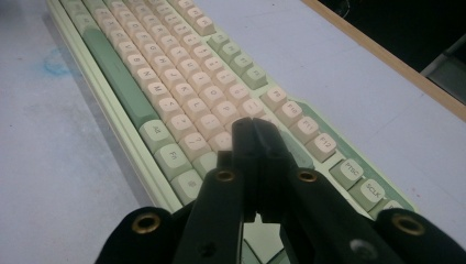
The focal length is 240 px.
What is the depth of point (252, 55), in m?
0.299
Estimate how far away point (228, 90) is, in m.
0.201
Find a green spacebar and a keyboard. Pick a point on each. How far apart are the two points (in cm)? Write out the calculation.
Green spacebar: at (141, 112), depth ≈ 17.2 cm
Keyboard: at (177, 81), depth ≈ 19.9 cm
Gap across the image ≈ 3.4 cm
Depth gap = 19.9 - 17.2 = 2.7 cm
Straight-line distance = sqrt(gap across the image^2 + depth gap^2) = sqrt(3.4^2 + 2.7^2) = 4.3 cm
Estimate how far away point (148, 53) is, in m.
0.211
